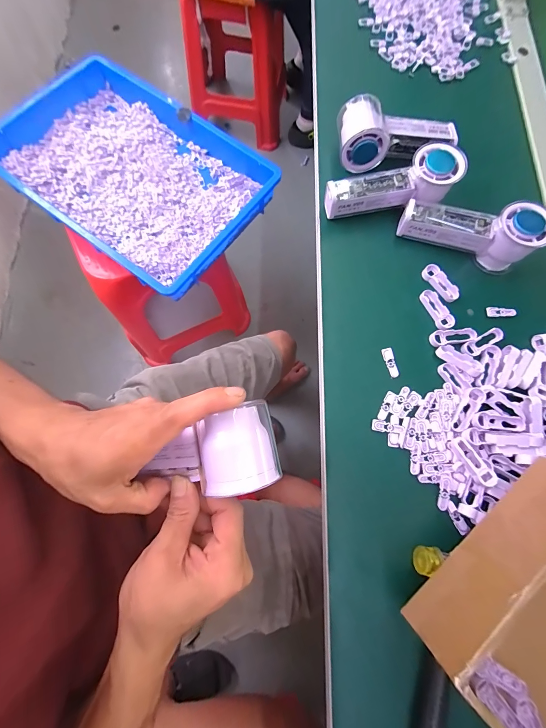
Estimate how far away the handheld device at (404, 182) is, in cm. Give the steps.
Edges: (325, 214), (467, 160)
Real size ≈ 18.1 cm
Size in pixels = √((467 − 325)² + (214 − 160)²) = 152 px
Focal length ≈ 310 px
Depth = focal length × real size ÷ size in pixels = 310 × 18.1 ÷ 152 = 36.9 cm
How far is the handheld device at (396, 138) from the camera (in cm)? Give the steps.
Edges: (339, 154), (455, 126)
Real size ≈ 15.3 cm
Size in pixels = √((455 − 339)² + (154 − 126)²) = 119 px
Depth = focal length × real size ÷ size in pixels = 310 × 15.3 ÷ 119 = 39.9 cm
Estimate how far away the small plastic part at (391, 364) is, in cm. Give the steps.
Edges: (386, 347), (395, 378)
Real size ≈ 3.6 cm
Size in pixels = √((395 − 386)² + (378 − 347)²) = 32 px
Depth = focal length × real size ÷ size in pixels = 310 × 3.6 ÷ 32 = 34.9 cm
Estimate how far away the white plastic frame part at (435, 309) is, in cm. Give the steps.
Edges: (425, 290), (449, 329)
Real size ≈ 5.4 cm
Size in pixels = √((449 − 425)² + (329 − 290)²) = 46 px
Depth = focal length × real size ÷ size in pixels = 310 × 5.4 ÷ 46 = 36.4 cm
